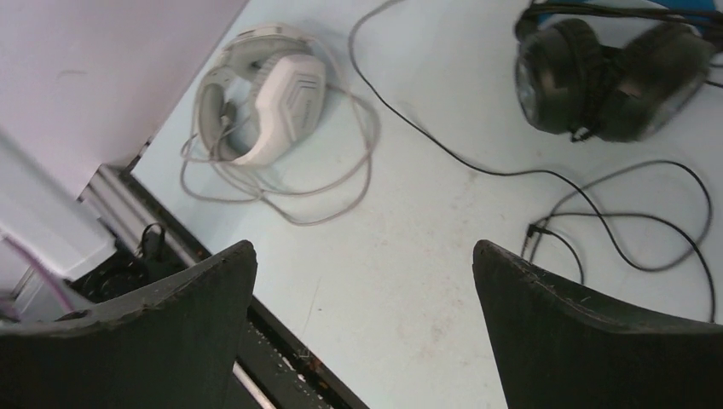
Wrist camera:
<question>To put a marker next to the small all-black headphones at pixel (606, 93) on the side nearest the white headphones at pixel (267, 57), should it go on the right or left of the small all-black headphones at pixel (606, 93) in the photo?</question>
<answer>Left</answer>
<question>If the white headphones at pixel (267, 57) were spun around to face directly toward the small all-black headphones at pixel (606, 93), which side of the picture would it be facing, right or left?</question>
<answer>Right</answer>
<question>Cutting a taut straight cable from the camera to each object, which object, the white headphones at pixel (267, 57) or the small all-black headphones at pixel (606, 93), gets the longer cable?</question>
<answer>The white headphones</answer>
